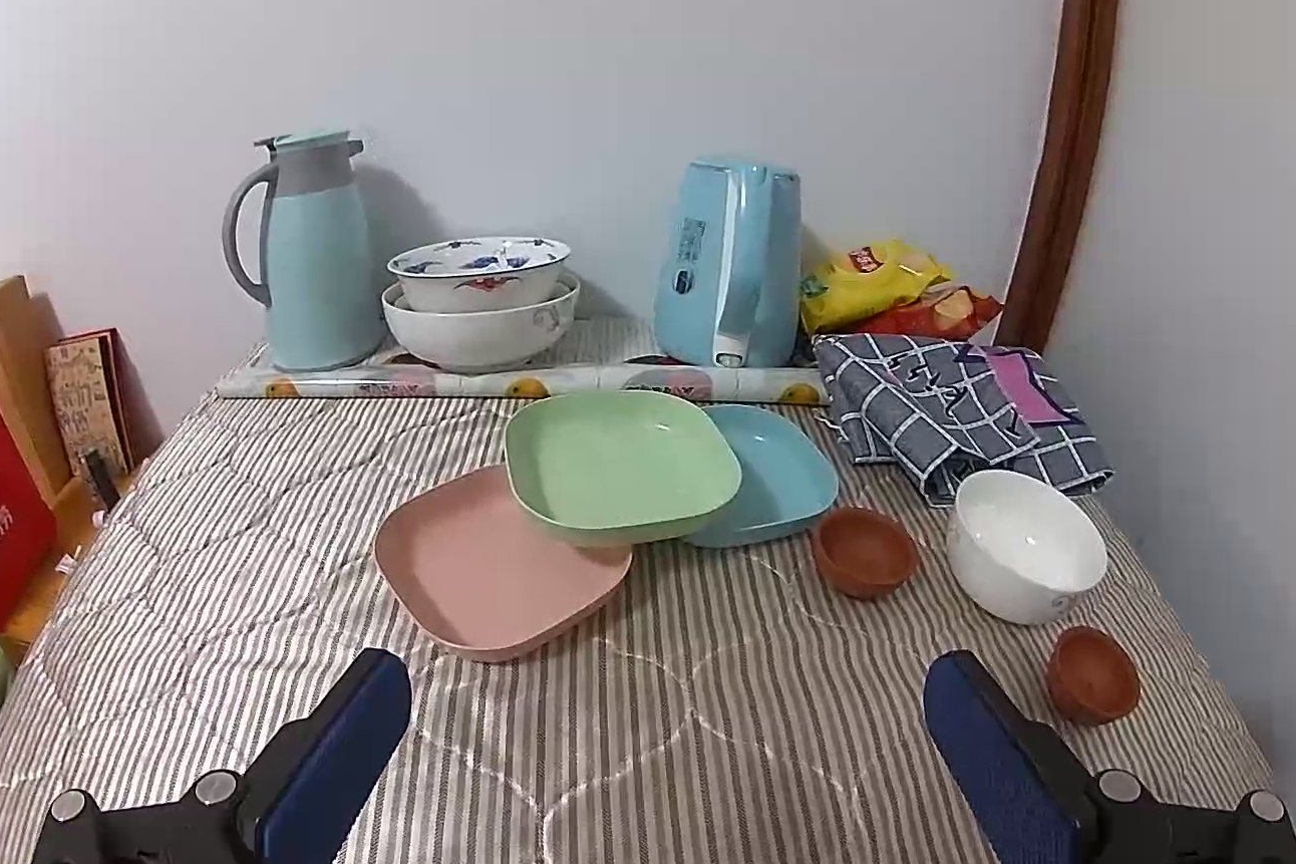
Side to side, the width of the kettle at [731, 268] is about 0.13 m.
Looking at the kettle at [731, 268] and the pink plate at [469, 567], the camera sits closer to the pink plate.
